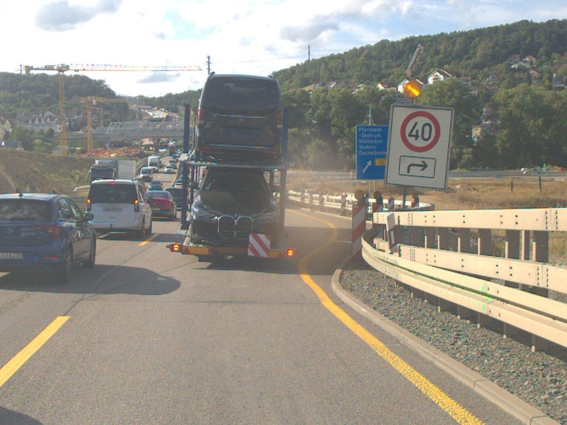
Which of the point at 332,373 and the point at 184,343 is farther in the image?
the point at 184,343

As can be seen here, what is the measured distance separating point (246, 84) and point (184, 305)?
245 inches

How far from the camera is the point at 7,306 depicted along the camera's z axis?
10.5 meters

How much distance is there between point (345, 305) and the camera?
36.1 feet

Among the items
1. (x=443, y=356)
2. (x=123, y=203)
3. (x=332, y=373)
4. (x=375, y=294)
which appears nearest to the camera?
(x=332, y=373)

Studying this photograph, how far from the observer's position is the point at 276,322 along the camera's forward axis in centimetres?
956

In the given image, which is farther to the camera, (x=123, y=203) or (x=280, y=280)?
(x=123, y=203)

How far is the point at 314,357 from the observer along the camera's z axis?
296 inches

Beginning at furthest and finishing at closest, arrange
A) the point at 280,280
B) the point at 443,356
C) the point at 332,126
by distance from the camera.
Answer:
the point at 332,126 > the point at 280,280 > the point at 443,356

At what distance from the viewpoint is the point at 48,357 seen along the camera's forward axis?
7176 millimetres

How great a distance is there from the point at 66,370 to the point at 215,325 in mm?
2475

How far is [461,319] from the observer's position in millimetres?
9368

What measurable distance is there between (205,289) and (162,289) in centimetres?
70

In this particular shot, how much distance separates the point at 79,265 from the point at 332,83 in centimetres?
642

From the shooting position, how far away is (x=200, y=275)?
1462 cm

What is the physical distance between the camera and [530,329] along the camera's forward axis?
6.61 metres

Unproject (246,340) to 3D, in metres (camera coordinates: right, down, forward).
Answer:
(-0.39, 1.29, 8.25)

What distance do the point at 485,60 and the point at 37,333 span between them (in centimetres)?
1067

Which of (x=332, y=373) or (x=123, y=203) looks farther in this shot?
(x=123, y=203)

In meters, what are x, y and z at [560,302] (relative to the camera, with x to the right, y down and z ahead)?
(2.09, 0.65, 6.09)

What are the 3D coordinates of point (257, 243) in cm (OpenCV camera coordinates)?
(-51, 57, 1525)

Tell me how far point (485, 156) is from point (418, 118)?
1.50 metres

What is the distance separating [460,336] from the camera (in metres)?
8.26
